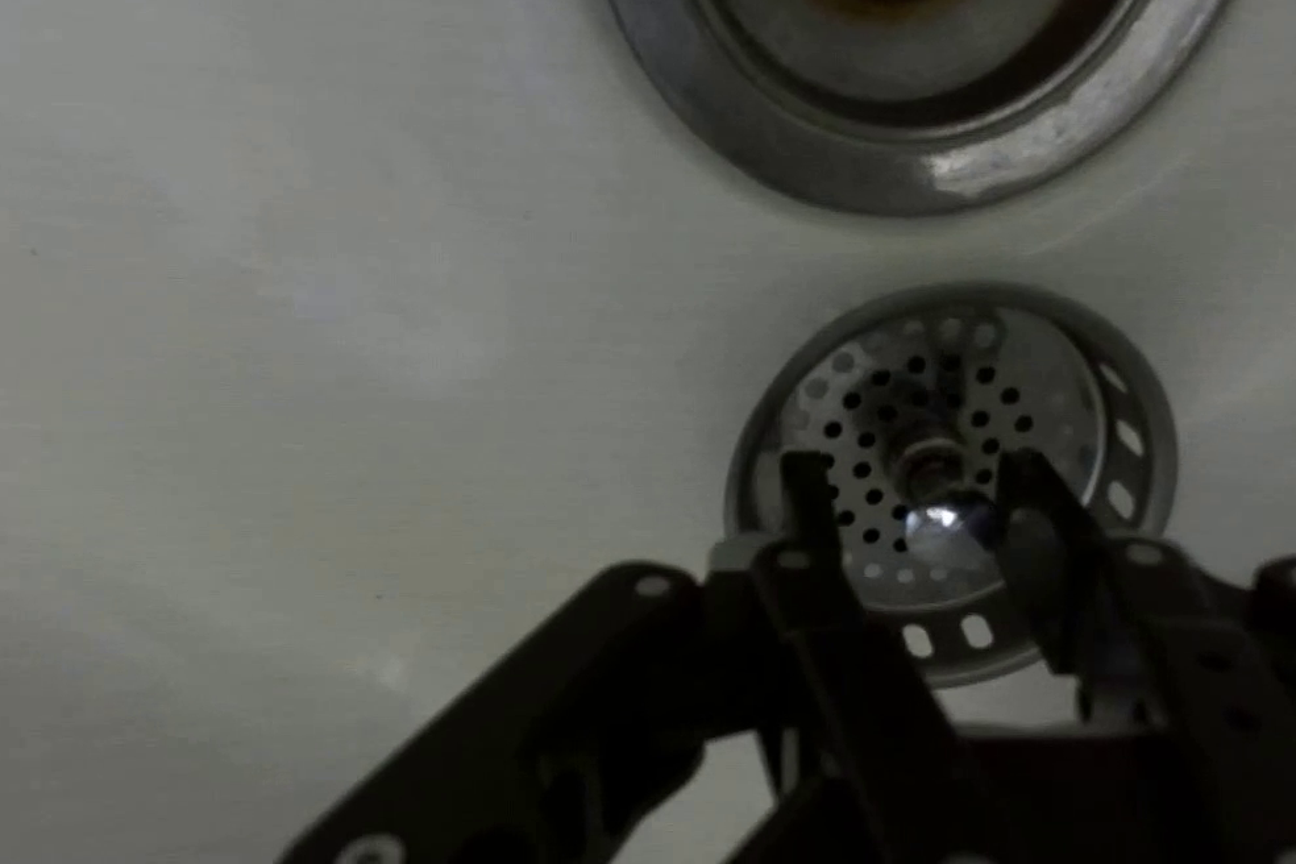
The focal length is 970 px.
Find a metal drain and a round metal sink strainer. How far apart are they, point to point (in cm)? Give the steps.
Metal drain: at (801, 140), depth ≈ 18.0 cm
Round metal sink strainer: at (868, 437), depth ≈ 19.1 cm
Difference in the image plane ≈ 5.8 cm
Depth difference = 19.1 - 18.0 = 1.1 cm
Distance = √(difference in the image plane² + depth difference²) = √(5.8² + 1.1²) = 5.9 cm
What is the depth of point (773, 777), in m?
0.117
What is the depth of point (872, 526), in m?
0.196
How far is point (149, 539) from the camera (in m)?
0.211
